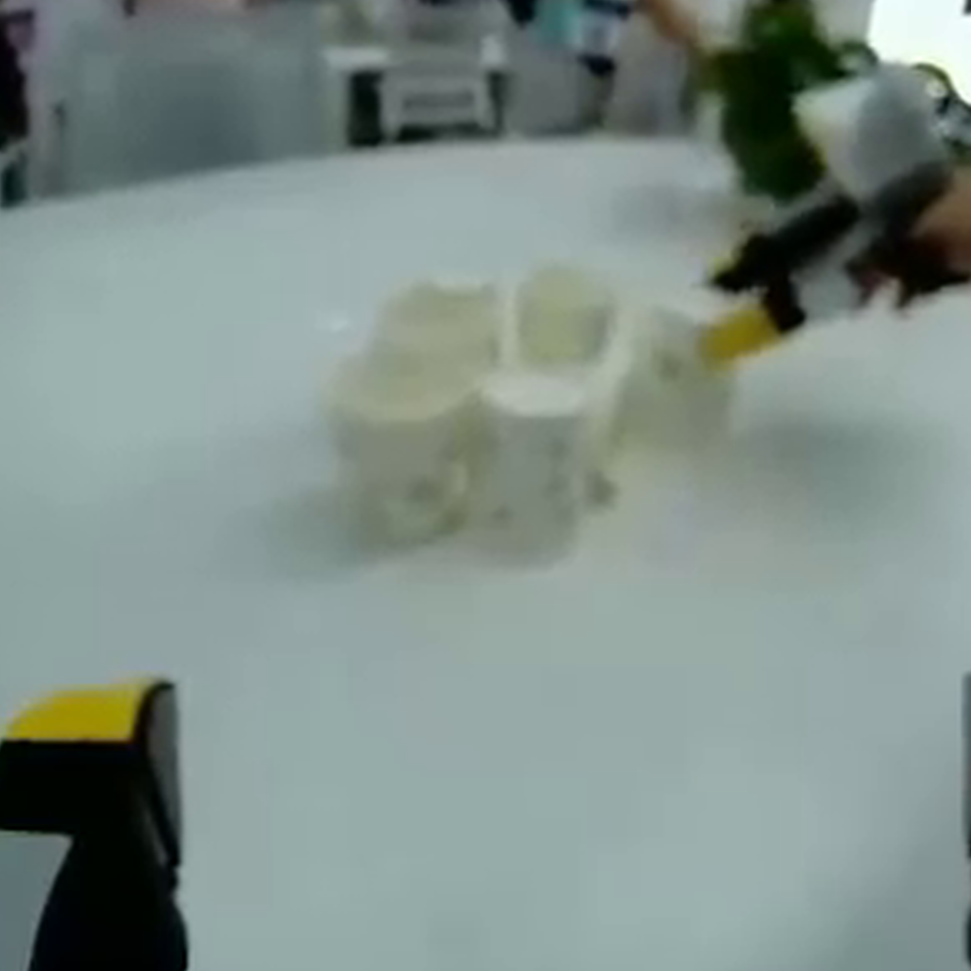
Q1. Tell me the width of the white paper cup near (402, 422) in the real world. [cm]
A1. 6.4 centimeters

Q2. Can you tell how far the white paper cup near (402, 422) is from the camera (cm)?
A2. 31.6 centimeters

